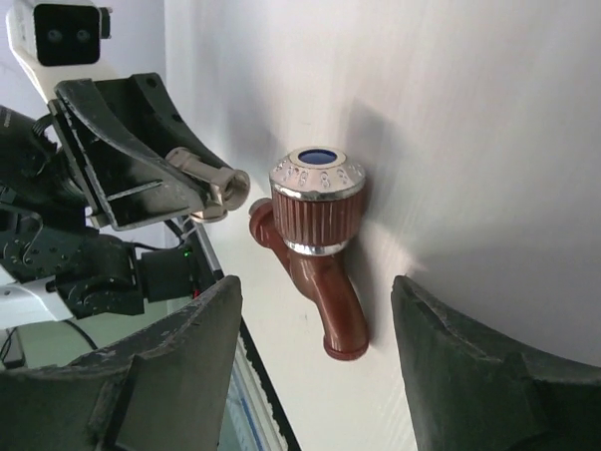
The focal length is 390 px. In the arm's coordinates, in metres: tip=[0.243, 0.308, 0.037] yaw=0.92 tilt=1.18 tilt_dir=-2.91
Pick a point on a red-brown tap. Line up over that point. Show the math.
Red-brown tap: pixel (311, 219)
Going straight down, the gripper lands at: (383, 270)
Offset right in the image ~ -0.009 m
Offset up in the image ~ 0.023 m
Image right, in the arm's axes = (cos(yaw), sin(yaw)) = (cos(0.92), sin(0.92)) = (0.606, 0.796)
Image up, in the arm's axes = (-sin(yaw), cos(yaw)) = (-0.796, 0.606)
Move = offset right * image right + offset up * image up = -0.009 * (0.606, 0.796) + 0.023 * (-0.796, 0.606) = (-0.024, 0.007) m
New position = tip + move = (0.243, 0.308) + (-0.024, 0.007) = (0.219, 0.315) m
Distance to move = sqrt((-0.024)**2 + 0.007**2) = 0.025 m
Lined up before moving (within 0.02 m)? 0.025 >= 0.02, so no
